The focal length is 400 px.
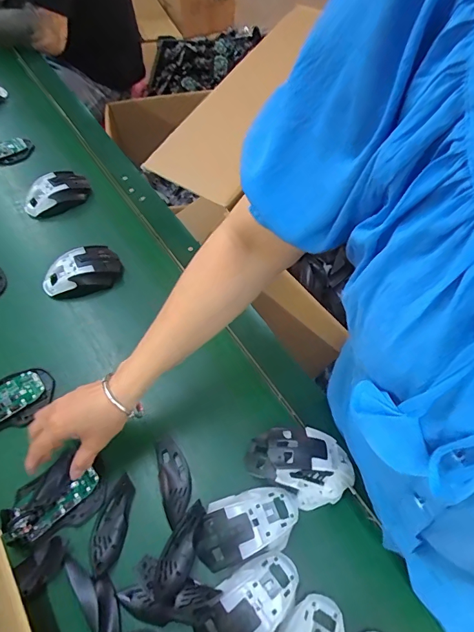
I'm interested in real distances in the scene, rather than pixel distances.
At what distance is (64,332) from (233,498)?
333 millimetres

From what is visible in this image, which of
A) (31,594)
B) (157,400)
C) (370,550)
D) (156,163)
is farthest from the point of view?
(156,163)

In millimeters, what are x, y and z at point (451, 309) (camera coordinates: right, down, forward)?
(98, -3, 185)

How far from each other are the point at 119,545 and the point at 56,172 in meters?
0.611

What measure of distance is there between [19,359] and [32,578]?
0.859 ft

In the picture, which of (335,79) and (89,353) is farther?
(89,353)

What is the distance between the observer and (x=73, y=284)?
592mm

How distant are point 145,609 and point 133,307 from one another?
0.371m

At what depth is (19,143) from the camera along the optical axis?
31.46 inches

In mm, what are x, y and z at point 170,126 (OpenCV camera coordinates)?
(-236, -668, 1423)

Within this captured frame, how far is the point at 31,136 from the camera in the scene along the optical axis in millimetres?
803

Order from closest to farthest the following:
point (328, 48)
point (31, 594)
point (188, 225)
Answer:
point (328, 48)
point (31, 594)
point (188, 225)

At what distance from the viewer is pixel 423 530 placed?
0.979 ft

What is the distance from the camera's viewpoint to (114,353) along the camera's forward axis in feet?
1.829

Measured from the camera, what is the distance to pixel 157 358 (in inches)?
16.35

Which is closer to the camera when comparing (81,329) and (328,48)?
(328,48)

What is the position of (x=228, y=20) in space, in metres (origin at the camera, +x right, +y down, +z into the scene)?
(-0.050, -1.688, 2.306)

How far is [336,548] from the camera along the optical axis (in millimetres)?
445

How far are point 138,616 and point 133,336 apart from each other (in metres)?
0.321

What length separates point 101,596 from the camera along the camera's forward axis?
1.340 ft

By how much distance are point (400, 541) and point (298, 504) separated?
12.3 cm

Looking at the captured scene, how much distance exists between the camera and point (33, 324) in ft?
1.925

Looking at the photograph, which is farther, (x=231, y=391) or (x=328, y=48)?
(x=231, y=391)
